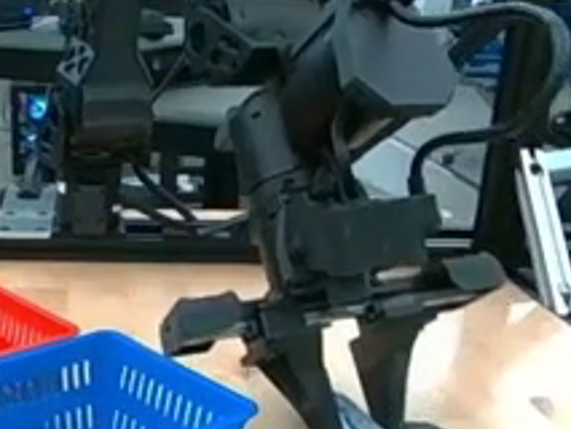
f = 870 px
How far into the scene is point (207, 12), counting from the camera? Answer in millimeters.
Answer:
Around 499 millimeters
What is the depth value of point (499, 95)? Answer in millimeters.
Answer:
Around 793 millimeters
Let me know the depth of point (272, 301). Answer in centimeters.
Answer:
Around 47.2 centimeters
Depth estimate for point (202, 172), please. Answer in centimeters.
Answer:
Around 119.8 centimeters
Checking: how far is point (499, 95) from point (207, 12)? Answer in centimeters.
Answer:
Around 36.5 centimeters
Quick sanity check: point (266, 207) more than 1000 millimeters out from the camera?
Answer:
No
